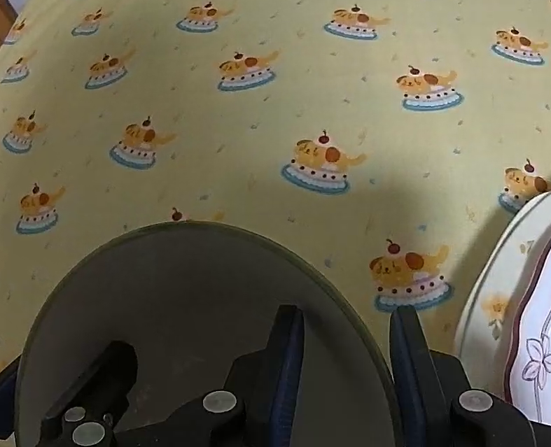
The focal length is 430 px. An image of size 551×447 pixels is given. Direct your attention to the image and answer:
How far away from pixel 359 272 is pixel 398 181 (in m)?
0.05

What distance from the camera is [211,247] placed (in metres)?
0.13

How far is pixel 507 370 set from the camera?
0.13 metres

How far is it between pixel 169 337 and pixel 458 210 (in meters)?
0.15

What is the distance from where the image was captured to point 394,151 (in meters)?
0.23

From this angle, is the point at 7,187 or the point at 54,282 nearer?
the point at 54,282

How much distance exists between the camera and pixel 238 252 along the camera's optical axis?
0.13m

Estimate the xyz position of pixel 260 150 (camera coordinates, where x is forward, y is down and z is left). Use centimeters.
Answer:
(24.0, -4.1, 0.9)

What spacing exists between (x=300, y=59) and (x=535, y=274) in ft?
0.64

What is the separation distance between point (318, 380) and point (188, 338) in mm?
51

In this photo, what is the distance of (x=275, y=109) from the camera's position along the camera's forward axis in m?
0.25

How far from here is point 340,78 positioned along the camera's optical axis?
252 millimetres

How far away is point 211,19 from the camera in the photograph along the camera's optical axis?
0.30 m

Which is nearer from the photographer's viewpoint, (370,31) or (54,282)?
(54,282)

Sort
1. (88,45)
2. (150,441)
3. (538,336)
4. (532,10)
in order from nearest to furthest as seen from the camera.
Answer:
(150,441), (538,336), (532,10), (88,45)

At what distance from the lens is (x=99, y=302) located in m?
0.14

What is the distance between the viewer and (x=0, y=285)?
0.785 feet

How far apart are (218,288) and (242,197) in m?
0.10

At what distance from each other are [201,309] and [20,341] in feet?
0.52

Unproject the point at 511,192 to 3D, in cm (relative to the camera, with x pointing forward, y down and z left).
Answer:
(20.2, -1.6, -12.3)

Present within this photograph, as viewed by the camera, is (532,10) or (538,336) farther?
(532,10)

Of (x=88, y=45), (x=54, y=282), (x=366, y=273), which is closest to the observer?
(x=366, y=273)

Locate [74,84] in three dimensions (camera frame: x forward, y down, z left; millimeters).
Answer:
(299, -104, 160)
